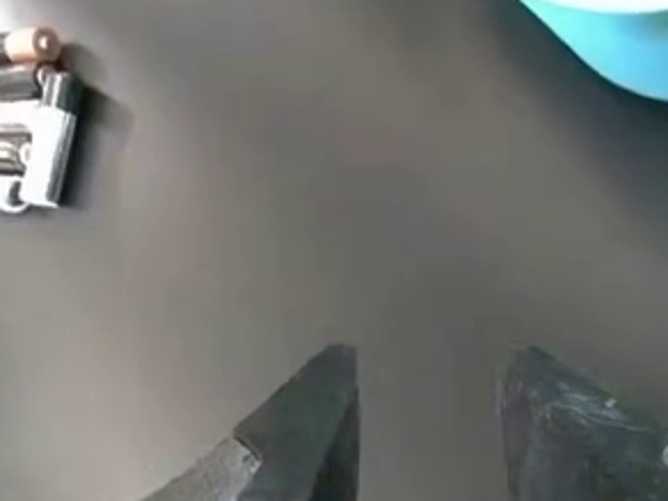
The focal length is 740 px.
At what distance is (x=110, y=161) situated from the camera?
0.27 meters

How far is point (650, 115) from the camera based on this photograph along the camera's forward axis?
0.585 ft

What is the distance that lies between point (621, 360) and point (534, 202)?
0.04m

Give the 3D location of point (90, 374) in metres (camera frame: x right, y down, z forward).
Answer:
(-0.083, 0.042, 0.257)

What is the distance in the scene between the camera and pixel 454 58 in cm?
20.8

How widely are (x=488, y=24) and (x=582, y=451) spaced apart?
0.517 ft

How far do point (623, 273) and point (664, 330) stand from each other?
16mm

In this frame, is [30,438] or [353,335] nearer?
[353,335]

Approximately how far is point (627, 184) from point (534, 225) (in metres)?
0.02

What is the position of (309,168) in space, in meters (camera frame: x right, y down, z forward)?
(-0.007, -0.025, 0.226)

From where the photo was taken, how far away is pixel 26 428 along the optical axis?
0.27 metres

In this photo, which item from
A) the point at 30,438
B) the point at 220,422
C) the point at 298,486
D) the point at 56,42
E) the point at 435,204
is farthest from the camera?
the point at 56,42

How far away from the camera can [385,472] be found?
0.642 ft

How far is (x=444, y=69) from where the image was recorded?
0.21 m

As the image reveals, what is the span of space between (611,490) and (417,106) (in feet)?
0.52

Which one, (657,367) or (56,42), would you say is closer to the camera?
(657,367)

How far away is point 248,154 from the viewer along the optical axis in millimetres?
240

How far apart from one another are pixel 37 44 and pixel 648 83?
0.23m

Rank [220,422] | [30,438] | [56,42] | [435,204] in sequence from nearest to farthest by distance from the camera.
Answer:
[435,204] → [220,422] → [30,438] → [56,42]

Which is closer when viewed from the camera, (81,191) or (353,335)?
(353,335)

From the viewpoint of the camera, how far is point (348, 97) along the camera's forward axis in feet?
0.73

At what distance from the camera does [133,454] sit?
241 mm

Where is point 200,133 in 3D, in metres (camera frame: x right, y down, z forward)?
(-0.045, -0.039, 0.252)
